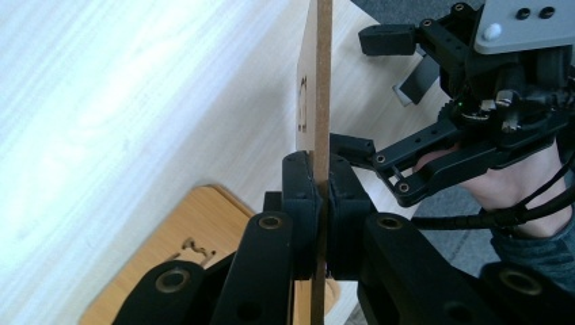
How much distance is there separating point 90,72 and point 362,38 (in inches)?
8.34

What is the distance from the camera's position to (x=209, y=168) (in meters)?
0.23

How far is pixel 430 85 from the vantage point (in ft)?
0.85

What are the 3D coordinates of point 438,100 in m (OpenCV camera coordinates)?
(0.134, -0.055, 0.261)

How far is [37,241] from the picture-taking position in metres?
0.21

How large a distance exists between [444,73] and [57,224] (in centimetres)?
30.7

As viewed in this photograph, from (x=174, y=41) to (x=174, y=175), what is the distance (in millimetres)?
107

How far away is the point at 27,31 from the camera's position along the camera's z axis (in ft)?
0.72

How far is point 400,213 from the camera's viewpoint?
25.2cm

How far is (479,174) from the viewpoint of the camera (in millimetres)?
163

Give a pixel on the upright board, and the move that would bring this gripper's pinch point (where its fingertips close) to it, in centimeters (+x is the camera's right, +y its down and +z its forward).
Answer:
(323, 102), offset (0.1, -2.5, -3.0)

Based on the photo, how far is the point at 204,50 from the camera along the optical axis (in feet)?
0.77

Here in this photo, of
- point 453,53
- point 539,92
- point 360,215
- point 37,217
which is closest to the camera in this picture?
point 360,215

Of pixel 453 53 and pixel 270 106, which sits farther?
pixel 270 106

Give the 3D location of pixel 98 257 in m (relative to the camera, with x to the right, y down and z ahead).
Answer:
(-0.142, 0.071, 0.219)

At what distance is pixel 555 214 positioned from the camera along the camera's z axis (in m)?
0.20

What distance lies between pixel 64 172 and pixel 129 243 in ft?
0.23

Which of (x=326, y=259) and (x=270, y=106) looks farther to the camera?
(x=270, y=106)
